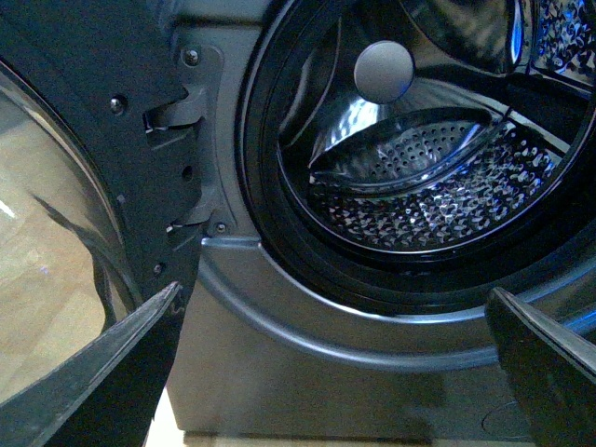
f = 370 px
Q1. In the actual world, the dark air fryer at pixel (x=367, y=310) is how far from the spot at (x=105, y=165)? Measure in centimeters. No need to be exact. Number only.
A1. No dark air fryer in this image.

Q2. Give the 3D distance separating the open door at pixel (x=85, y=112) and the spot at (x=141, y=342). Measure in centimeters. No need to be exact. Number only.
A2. 16

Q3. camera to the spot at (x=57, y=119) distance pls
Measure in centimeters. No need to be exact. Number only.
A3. 18

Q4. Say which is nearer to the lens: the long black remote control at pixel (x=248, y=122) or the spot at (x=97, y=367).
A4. Not visible.

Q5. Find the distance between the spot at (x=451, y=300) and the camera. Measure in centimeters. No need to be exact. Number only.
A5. 43

